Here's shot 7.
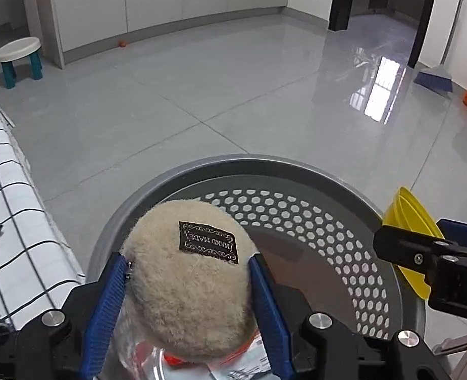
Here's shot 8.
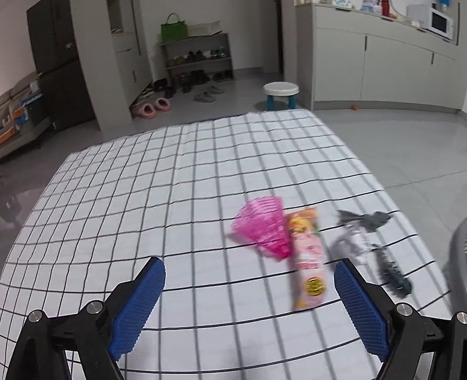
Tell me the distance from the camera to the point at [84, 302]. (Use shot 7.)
Roughly 7.9 cm from the viewpoint.
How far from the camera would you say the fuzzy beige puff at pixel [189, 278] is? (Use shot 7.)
Roughly 10.6 cm from the viewpoint.
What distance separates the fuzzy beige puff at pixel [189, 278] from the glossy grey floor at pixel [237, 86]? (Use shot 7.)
It comes to 135.1 cm.
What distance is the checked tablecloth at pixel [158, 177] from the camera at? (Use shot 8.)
It's about 40.2 cm away.
